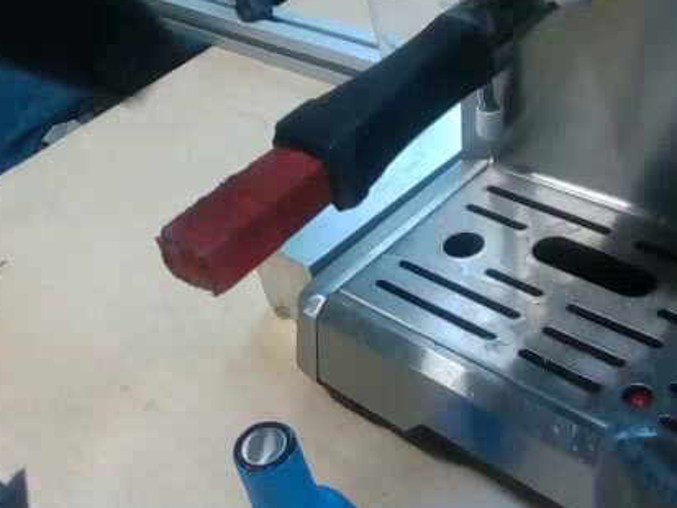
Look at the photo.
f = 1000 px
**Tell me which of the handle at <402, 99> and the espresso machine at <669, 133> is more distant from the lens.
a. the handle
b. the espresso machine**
b.

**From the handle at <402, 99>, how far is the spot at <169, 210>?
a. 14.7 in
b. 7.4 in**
a.

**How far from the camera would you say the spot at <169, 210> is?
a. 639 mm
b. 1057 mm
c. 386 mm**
a.

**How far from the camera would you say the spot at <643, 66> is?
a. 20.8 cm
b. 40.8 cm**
b.

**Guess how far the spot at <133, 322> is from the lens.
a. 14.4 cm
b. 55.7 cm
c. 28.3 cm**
b.

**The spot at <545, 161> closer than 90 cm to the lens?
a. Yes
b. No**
a.

